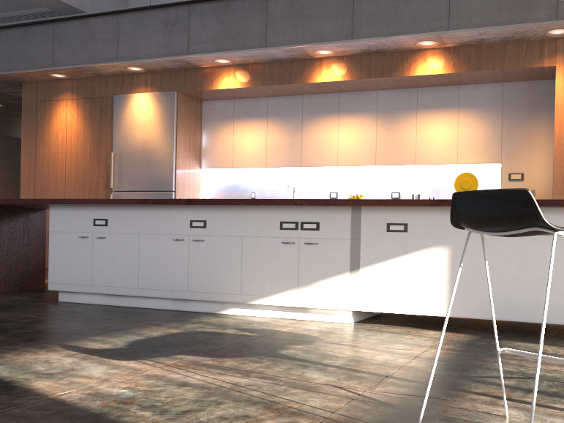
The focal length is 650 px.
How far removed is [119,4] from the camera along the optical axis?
9.21m

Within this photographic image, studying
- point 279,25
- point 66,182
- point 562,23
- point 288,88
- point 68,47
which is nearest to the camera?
point 562,23

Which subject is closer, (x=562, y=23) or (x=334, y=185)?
(x=562, y=23)

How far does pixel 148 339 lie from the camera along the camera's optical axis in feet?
13.5

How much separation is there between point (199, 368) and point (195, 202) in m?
2.42

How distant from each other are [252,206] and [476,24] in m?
2.89

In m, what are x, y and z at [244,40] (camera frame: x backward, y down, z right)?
(-7.34, -1.89, -0.41)

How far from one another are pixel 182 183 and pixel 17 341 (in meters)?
4.56

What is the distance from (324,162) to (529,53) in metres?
2.69

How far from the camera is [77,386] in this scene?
111 inches

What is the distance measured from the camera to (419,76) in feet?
23.0

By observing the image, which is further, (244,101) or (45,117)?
(45,117)

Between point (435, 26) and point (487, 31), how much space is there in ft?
1.66

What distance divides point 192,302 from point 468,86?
3968 mm

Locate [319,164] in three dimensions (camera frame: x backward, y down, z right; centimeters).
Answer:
(-801, -58, 46)

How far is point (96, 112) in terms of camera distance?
8.83 meters

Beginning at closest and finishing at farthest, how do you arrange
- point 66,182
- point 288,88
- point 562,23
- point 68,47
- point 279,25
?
point 562,23 → point 279,25 → point 288,88 → point 68,47 → point 66,182

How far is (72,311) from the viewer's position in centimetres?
551

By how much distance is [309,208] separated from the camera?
5143 mm

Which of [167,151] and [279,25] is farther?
[167,151]

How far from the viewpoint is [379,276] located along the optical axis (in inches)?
192

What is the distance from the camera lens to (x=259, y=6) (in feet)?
23.9

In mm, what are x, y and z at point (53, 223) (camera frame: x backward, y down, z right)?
(-6271, 119, -2134)
